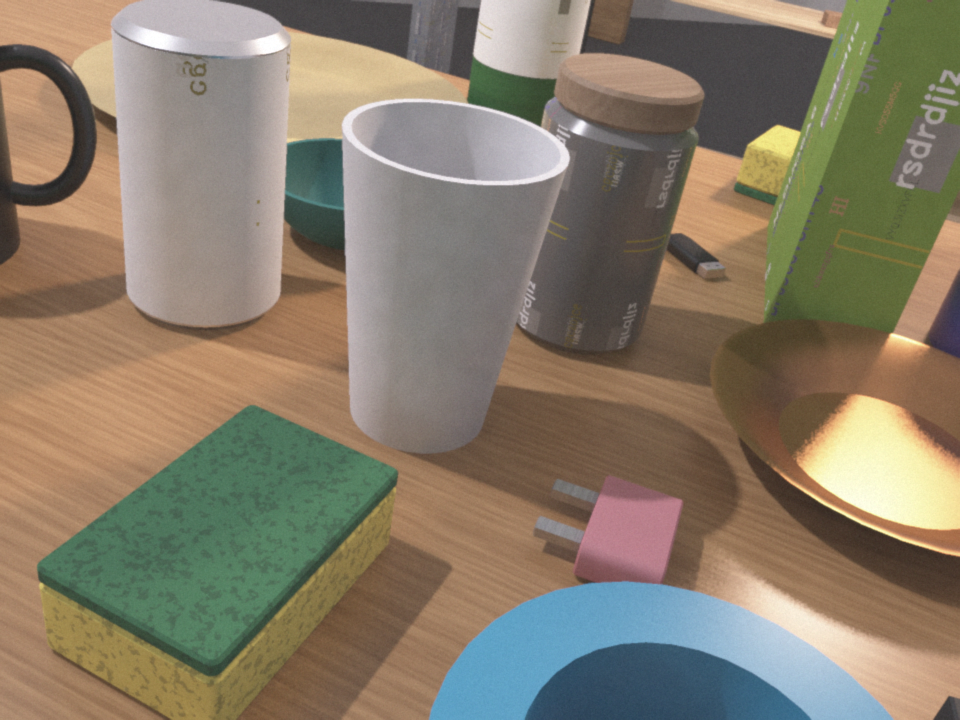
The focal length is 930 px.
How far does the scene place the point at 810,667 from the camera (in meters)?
0.228

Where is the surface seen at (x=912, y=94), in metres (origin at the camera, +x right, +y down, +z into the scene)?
(0.184, -0.113, 0.396)

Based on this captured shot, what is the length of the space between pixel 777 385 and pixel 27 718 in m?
0.316

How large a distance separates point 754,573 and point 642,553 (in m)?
0.050

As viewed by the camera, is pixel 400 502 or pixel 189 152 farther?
pixel 189 152

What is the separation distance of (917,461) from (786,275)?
0.109 metres

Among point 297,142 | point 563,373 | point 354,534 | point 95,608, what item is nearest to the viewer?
point 95,608

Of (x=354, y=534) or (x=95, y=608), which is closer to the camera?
(x=95, y=608)

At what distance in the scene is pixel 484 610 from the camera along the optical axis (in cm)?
29.0

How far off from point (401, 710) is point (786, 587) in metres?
0.144

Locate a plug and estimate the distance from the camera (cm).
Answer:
[694,256], 51.8 cm

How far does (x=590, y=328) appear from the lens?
0.413 metres

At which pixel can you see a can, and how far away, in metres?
(201, 158), 0.350 metres

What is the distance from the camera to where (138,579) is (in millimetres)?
238

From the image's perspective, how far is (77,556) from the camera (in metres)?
0.242

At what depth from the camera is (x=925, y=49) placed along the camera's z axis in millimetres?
386

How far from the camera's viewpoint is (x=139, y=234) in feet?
1.225

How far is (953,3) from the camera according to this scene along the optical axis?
0.375m

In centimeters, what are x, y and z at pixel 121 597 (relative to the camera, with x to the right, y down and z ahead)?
(-9.0, 6.0, 23.3)
